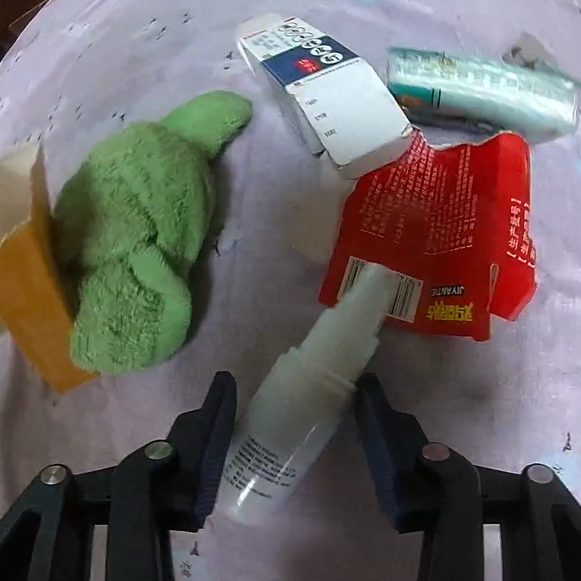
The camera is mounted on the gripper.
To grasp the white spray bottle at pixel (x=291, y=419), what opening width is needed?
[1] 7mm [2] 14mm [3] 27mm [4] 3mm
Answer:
[3] 27mm
